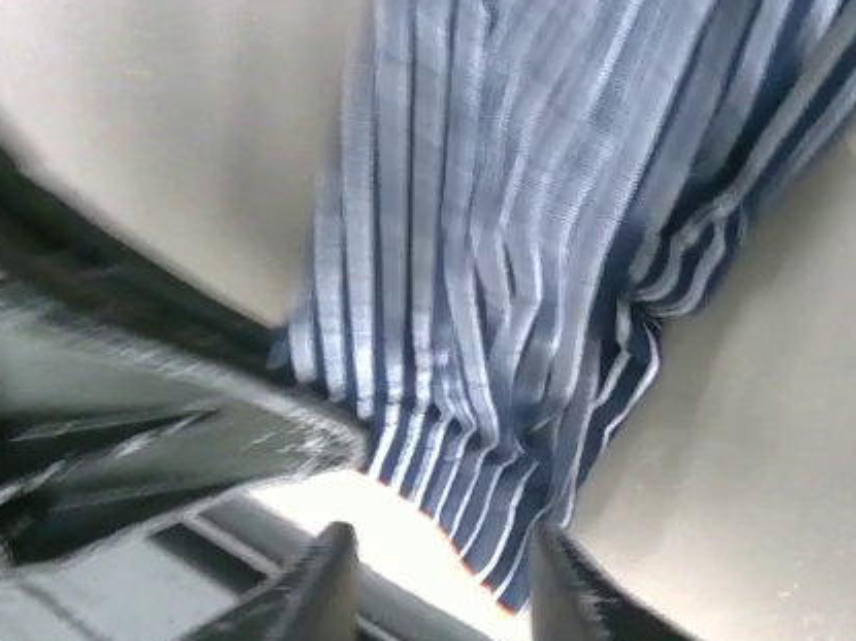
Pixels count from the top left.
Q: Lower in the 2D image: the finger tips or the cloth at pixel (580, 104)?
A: The finger tips
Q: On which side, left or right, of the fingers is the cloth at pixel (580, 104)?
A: Right
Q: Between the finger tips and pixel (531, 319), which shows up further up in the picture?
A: Pixel (531, 319)
